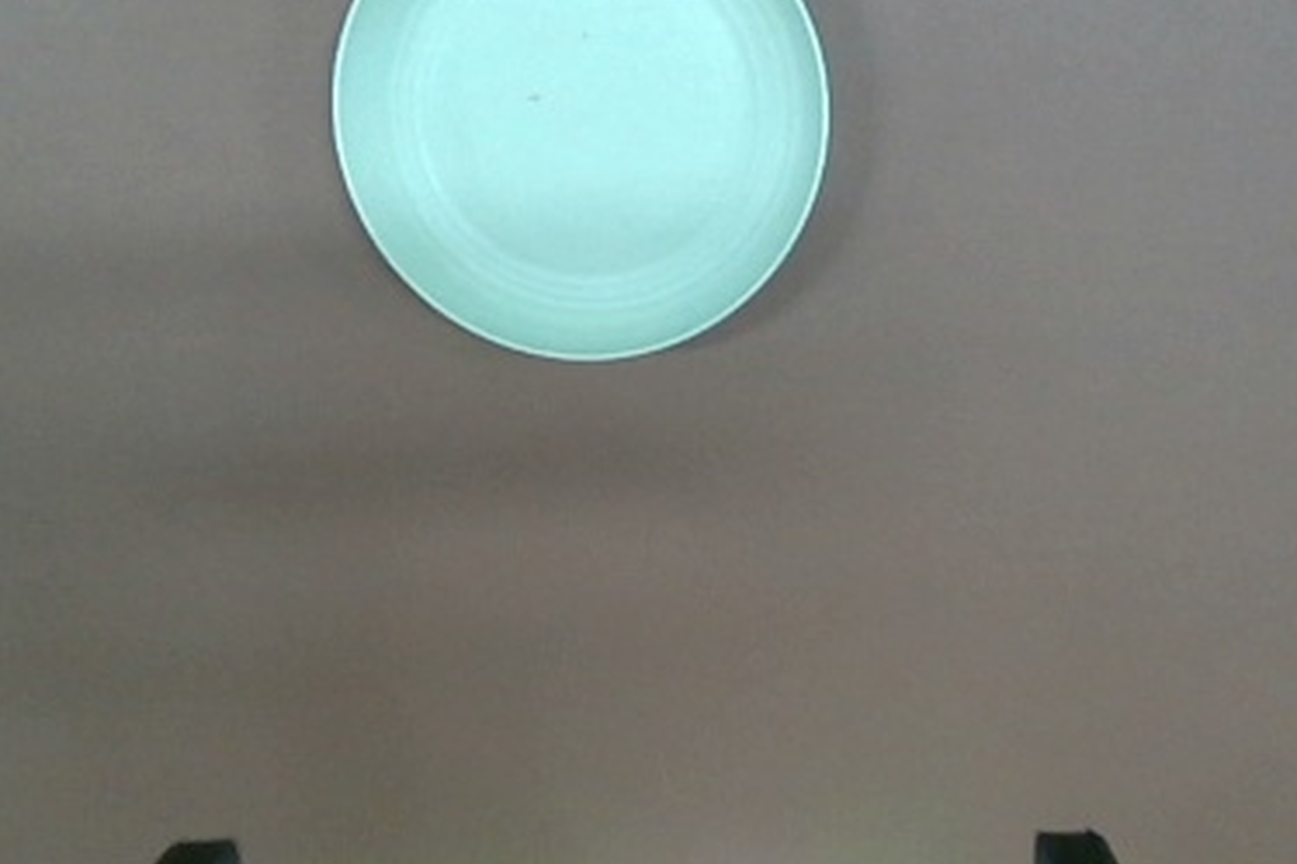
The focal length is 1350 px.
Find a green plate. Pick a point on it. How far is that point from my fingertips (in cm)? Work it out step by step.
Where the fingertips would meet: pixel (641, 858), depth: about 16.4 cm
Green plate: pixel (577, 60), depth: about 61.7 cm
Ahead = object depth - fingertip depth = 61.7 - 16.4 = 45.3 cm
Right of the fingertips: about -5.9 cm
Down from the fingertips: about -20.2 cm
Total distance = sqrt(ahead^2 + right^2 + down^2) = sqrt(45.3^2 + (-5.9)^2 + (-20.2)^2) = 49.9 cm
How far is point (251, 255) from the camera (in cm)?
65.2
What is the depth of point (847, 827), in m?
0.726
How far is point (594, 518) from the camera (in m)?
0.683
